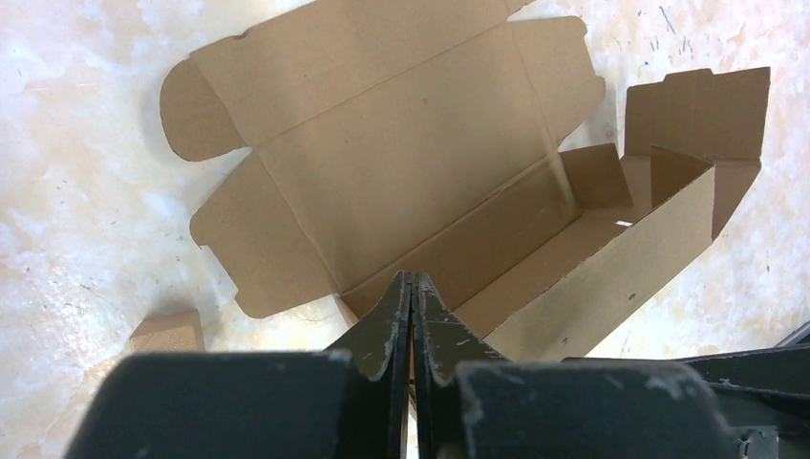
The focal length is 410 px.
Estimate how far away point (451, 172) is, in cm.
25.2
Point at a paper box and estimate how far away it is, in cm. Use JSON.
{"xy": [403, 105], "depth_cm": 23.6}
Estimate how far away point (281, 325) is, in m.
0.22
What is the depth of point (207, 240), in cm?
20.4
